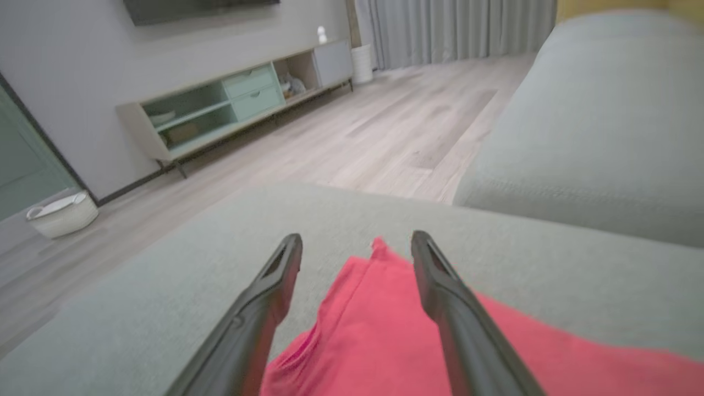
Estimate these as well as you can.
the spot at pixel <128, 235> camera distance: 1.28 metres
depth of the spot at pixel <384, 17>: 3.17 metres
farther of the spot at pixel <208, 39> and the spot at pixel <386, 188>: the spot at pixel <208, 39>
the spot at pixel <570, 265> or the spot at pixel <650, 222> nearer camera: the spot at pixel <570, 265>
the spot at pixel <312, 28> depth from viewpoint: 2.61 metres
